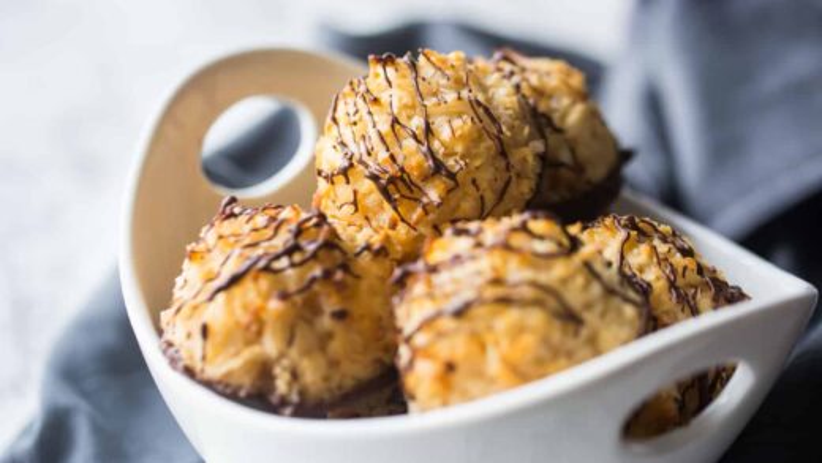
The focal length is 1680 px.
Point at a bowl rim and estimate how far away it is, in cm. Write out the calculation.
Pixel: (465, 408)
Edge pixels: (133, 327), (811, 299)
Size in the image = √((811 - 133)² + (327 - 299)²) = 679 px
Physical size ≈ 14.0 cm
Depth = focal length × physical size / size in the image = 1680 × 14.0 / 679 = 34.6 cm
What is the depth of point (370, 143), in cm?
41.4
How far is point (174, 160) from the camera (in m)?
0.476
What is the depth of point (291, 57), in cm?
50.9
